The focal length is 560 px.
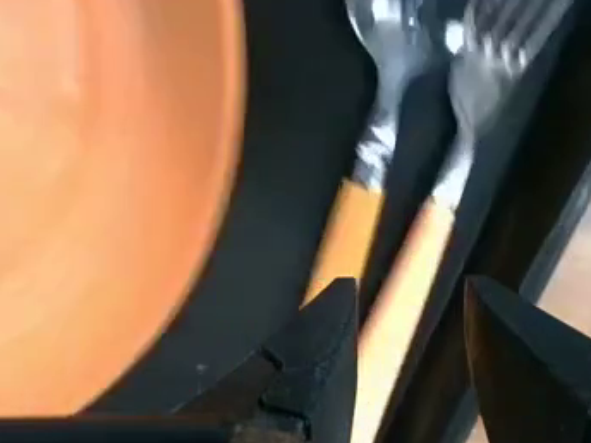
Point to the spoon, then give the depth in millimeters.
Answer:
[387,83], 166 millimeters

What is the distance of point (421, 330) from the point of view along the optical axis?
0.651 feet

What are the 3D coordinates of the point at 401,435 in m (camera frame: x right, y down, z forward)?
(0.040, 0.081, 0.209)

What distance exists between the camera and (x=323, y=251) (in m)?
0.18

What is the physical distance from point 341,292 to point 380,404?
4.71 inches

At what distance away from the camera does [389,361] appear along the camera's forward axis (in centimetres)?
19.3

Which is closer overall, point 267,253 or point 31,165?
point 31,165

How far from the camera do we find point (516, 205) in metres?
0.18

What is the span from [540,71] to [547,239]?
53 millimetres

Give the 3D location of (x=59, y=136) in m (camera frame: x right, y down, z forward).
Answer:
(-0.064, -0.024, 0.161)

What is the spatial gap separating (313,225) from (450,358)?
6.8 centimetres

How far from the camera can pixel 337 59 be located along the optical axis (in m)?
0.16

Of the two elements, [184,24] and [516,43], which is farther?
[516,43]

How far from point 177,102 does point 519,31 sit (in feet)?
0.33

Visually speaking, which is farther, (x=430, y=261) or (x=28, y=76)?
(x=430, y=261)

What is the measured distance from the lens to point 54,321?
0.17m

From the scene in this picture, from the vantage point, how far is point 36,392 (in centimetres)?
16.9

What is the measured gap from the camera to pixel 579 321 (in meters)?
0.21
